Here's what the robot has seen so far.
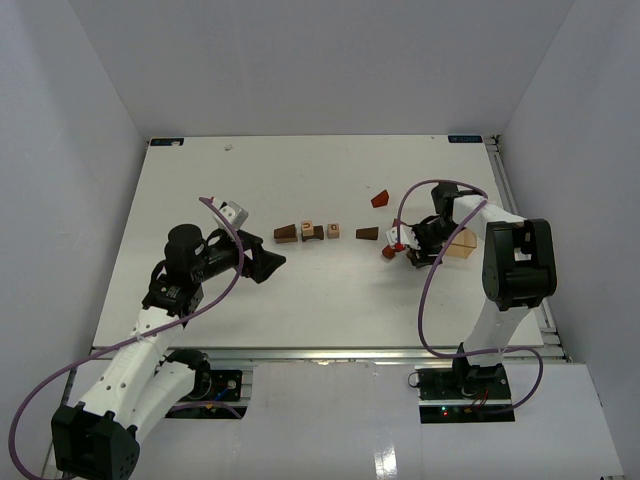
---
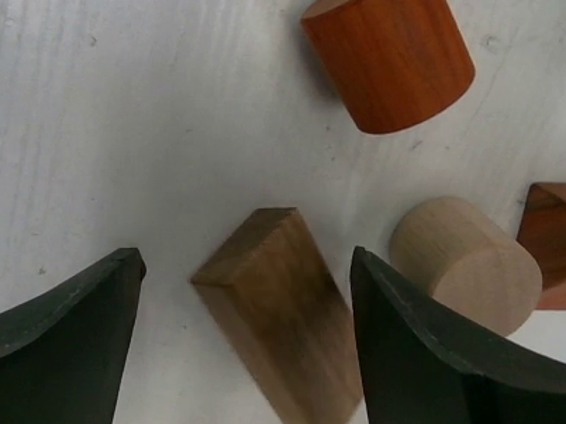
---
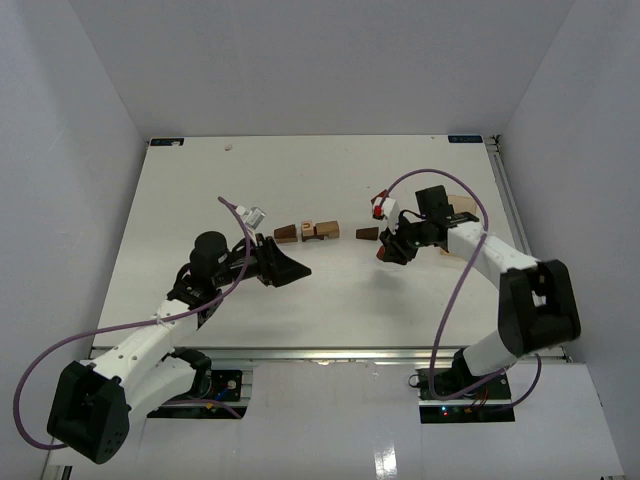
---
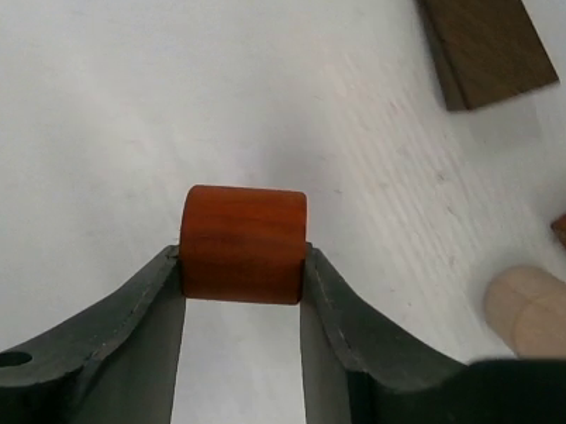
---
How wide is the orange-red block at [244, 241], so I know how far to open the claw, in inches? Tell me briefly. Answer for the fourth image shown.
Maybe 1.2 inches.

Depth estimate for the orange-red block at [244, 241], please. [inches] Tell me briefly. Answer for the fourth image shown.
5.1 inches or so.

